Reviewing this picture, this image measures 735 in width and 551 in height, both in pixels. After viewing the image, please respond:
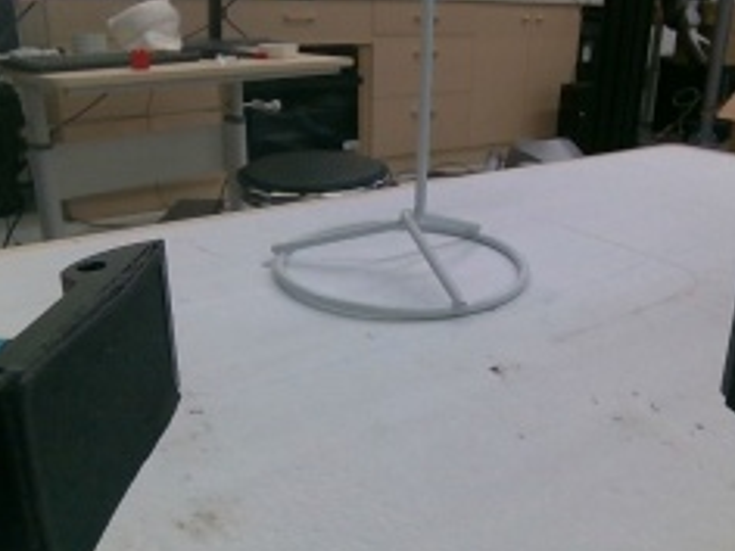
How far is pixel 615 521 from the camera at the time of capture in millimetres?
200

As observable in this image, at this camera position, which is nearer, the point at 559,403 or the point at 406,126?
the point at 559,403

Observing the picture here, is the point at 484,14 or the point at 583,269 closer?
the point at 583,269

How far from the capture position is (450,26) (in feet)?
8.405

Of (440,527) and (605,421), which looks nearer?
(440,527)

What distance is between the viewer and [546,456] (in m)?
0.230

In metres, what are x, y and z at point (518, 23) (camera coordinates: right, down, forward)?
(0.623, -1.040, 2.725)

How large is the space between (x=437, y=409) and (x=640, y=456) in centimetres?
7.3

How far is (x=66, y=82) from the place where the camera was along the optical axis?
129.2 centimetres

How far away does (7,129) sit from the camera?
229.3 cm

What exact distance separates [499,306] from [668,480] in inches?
5.59

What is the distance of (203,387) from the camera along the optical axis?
10.57 inches

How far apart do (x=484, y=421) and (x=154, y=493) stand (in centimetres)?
11.6

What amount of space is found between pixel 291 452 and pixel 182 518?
0.043m

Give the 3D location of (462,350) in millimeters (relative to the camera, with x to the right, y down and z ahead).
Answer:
(43, 33, 304)

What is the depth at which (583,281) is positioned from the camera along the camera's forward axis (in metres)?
0.382

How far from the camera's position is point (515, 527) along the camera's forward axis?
19.7 cm

